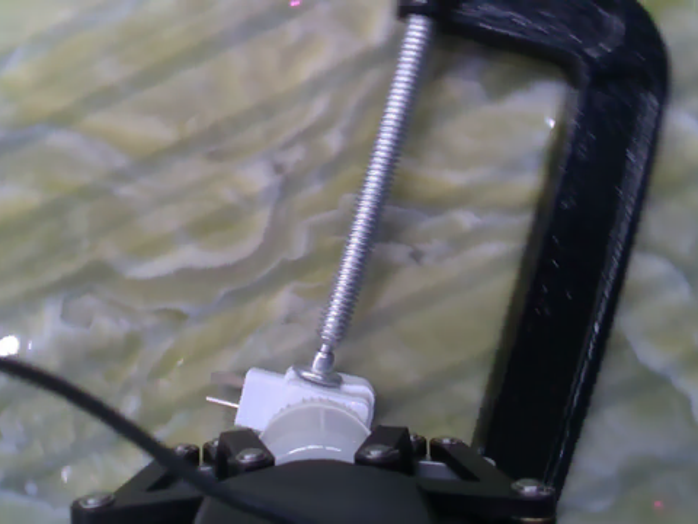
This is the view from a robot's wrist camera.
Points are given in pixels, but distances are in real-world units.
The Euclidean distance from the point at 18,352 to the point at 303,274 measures 148 millimetres.
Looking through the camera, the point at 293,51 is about 320 millimetres away.
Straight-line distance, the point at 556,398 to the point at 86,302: 231 millimetres.
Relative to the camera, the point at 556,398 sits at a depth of 309 millimetres.
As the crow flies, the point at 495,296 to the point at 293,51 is 155 millimetres.
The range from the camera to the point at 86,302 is 324 millimetres.
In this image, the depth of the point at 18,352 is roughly 326 millimetres.
